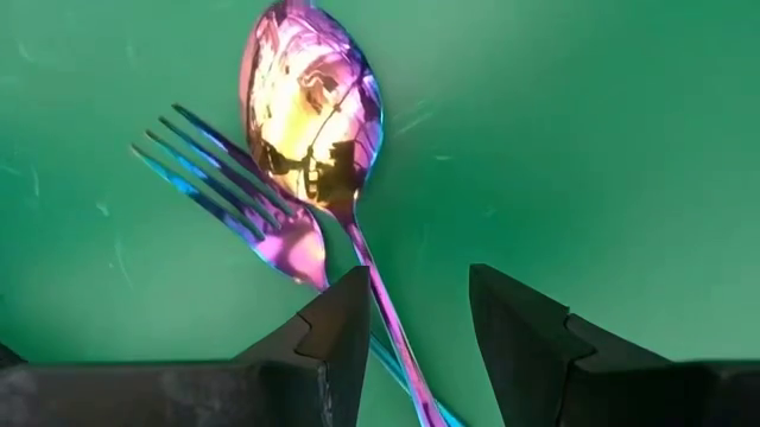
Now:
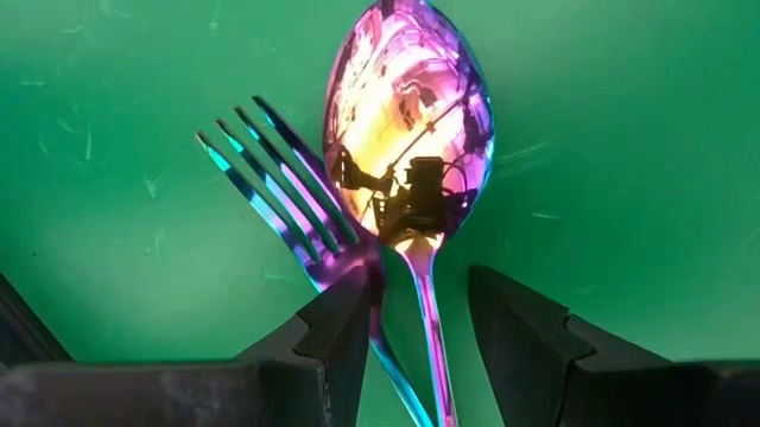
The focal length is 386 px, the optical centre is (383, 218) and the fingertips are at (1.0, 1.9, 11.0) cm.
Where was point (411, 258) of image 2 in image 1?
[334, 211]
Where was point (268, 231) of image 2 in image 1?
[218, 224]
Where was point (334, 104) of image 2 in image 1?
[251, 108]
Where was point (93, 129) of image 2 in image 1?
[36, 167]
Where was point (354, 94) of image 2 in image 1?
[265, 93]
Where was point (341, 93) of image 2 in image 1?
[255, 96]
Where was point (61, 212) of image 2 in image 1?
[21, 251]
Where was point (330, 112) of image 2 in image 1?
[250, 115]
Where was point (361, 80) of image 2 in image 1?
[269, 80]
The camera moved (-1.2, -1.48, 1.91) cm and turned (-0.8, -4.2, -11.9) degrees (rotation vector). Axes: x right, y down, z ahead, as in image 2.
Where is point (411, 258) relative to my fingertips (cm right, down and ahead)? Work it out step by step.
Match in image 1: (334, 211)
Lens distortion: small
Corrected for the turn = (334, 211) rotated by (0.8, 4.2, 11.9) degrees = (365, 199)
Parallax in y = 199 - 258 = -59 px
Pixels from centre = 199 - 218 = -19 px
Depth = (focal length × move down - pixels from centre × move ahead) / parallax = (386 × (-1.48) - (-19) × 1.91) / (-59) = (-571.28 - (-36.29)) / (-59) = -534.99 / (-59) = 9.1 cm
Right of the camera = (x - centre x) × depth / focal length = (411 - 383) × 9.1 / 386 = 0.7 cm
Down from the camera = (y - centre y) × depth / focal length = (258 - 218) × 9.1 / 386 = 0.9 cm
Offset = (right, down, depth) - fingertips = (0.7, 0.9, 9.1) - (1.0, 1.9, 11.0) = (-0.3, -1.0, -1.9) cm
Between the fingers? maybe
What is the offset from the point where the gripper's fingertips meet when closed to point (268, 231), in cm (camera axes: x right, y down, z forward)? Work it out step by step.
Match in image 1: (218, 224)
Lens distortion: small
Corrected for the turn = (218, 224) rotated by (0.8, 4.2, 11.9) degrees = (253, 188)
Parallax in y = 188 - 231 = -43 px
Pixels from centre = 188 - 218 = -30 px
Depth = (focal length × move down - pixels from centre × move ahead) / parallax = (386 × (-1.48) - (-30) × 1.91) / (-43) = (-571.28 - (-57.3)) / (-43) = -513.98 / (-43) = 12.0 cm
Right of the camera = (x - centre x) × depth / focal length = (268 - 383) × 12.0 / 386 = -3.6 cm
Down from the camera = (y - centre y) × depth / focal length = (231 - 218) × 12.0 / 386 = 0.4 cm
Offset = (right, down, depth) - fingertips = (-3.6, 0.4, 12.0) - (1.0, 1.9, 11.0) = (-4.6, -1.5, 1.0) cm
Between the fingers? maybe
